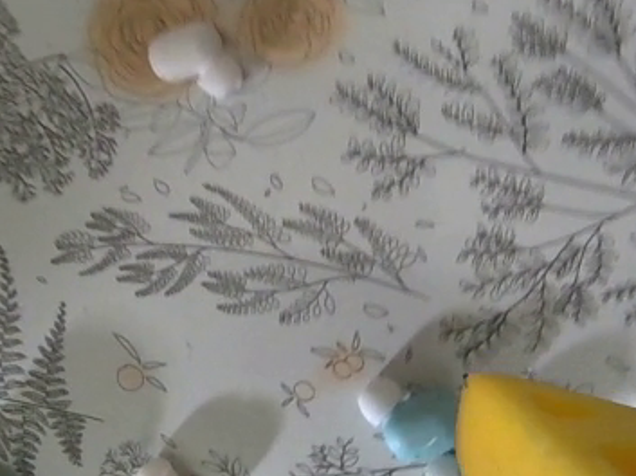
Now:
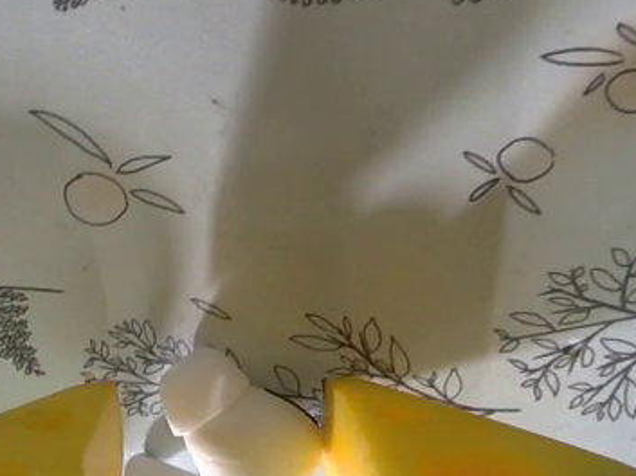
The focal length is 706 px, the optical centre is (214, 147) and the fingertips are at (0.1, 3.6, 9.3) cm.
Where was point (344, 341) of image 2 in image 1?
[224, 468]
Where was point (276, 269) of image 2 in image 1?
[200, 425]
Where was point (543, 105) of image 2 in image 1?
[310, 368]
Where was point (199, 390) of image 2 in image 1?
[155, 472]
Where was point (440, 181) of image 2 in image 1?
[271, 395]
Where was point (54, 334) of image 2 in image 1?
[93, 443]
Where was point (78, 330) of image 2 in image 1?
[104, 443]
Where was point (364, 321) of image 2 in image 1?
[234, 458]
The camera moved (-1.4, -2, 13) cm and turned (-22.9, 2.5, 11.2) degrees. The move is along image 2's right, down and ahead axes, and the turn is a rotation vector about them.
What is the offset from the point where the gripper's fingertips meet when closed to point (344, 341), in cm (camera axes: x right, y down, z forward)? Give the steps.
Match in image 1: (224, 468)
Lens distortion: small
With the camera's turn undone = (224, 468) rotated by (22.9, -2.5, -11.2) degrees = (224, 163)
Shift in y = 163 − 341 = -178 px
Pixels from centre = 163 − 147 = 16 px
Depth = (focal length × move down − pixels from centre × move ahead) / shift = (706 × (-2) − 16 × 13) / (-178) = (-1412 − 208) / (-178) = -1620 / (-178) = 9.1 cm
Right of the camera = (x − centre x) × depth / focal length = (344 − 214) × 9.1 / 706 = 1.7 cm
Down from the camera = (y − centre y) × depth / focal length = (341 − 147) × 9.1 / 706 = 2.5 cm
From the fingertips = (right, down, depth) − fingertips = (1.7, 2.5, 9.1) − (0.1, 3.6, 9.3) = (1.6, -1.1, -0.2) cm
Would the fingertips close on that exact spot? maybe
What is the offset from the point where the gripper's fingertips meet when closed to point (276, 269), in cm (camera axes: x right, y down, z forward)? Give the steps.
Match in image 1: (200, 425)
Lens distortion: small
With the camera's turn undone = (200, 425) rotated by (22.9, -2.5, -11.2) degrees = (195, 132)
Shift in y = 132 − 269 = -137 px
Pixels from centre = 132 − 147 = -15 px
Depth = (focal length × move down − pixels from centre × move ahead) / shift = (706 × (-2) − (-15) × 13) / (-137) = (-1412 − (-195)) / (-137) = -1217 / (-137) = 8.9 cm
Right of the camera = (x − centre x) × depth / focal length = (276 − 214) × 8.9 / 706 = 0.8 cm
Down from the camera = (y − centre y) × depth / focal length = (269 − 147) × 8.9 / 706 = 1.5 cm
From the fingertips = (right, down, depth) − fingertips = (0.8, 1.5, 8.9) − (0.1, 3.6, 9.3) = (0.7, -2.1, -0.4) cm
Would the fingertips close on that exact spot? no
